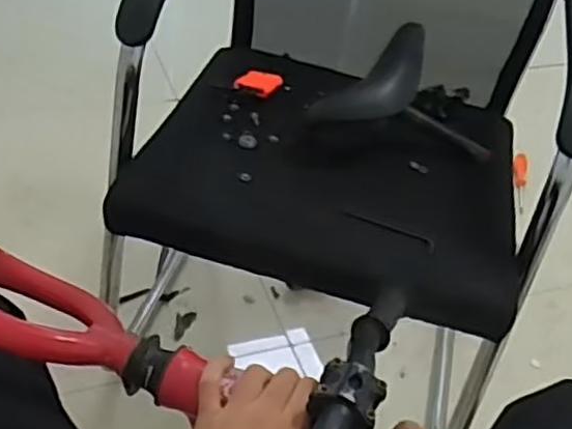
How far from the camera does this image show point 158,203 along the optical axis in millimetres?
858

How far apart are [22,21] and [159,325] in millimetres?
1261

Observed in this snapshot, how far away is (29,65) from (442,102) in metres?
1.344

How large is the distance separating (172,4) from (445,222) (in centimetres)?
121.0

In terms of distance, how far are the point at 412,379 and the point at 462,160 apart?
0.456 metres

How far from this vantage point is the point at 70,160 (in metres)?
1.647

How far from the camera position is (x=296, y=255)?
0.863m

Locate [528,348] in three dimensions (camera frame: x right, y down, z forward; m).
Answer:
(0.444, 0.247, 1.320)

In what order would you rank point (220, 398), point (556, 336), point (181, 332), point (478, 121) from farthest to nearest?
point (556, 336)
point (181, 332)
point (478, 121)
point (220, 398)

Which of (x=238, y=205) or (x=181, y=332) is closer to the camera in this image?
(x=238, y=205)

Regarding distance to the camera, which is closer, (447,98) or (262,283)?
(447,98)

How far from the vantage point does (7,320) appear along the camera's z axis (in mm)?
509

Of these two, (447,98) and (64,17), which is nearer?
(447,98)

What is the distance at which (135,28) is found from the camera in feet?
2.607

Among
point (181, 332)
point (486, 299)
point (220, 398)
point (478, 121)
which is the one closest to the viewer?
point (220, 398)

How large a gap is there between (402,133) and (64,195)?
0.872 meters

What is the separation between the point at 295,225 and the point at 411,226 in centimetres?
13.8

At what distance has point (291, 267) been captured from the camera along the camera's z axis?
2.823 ft

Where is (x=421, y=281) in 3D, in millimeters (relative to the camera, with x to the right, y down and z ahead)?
(155, 77, 826)

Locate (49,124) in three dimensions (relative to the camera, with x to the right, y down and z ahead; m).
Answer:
(-0.588, -0.222, 1.747)

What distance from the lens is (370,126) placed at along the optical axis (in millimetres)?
954

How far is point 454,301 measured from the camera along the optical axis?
821mm

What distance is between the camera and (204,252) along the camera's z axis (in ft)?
2.829
